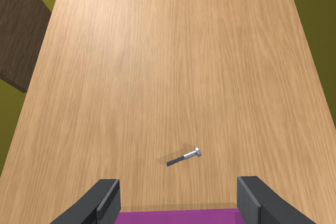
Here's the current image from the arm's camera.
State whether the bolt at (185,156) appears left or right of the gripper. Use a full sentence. To center on the bolt at (185,156), the arm must translate right.
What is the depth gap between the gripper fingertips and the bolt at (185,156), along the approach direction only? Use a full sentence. Along the tool axis, the bolt at (185,156) sits beyond the tool tip by 0.200 m.
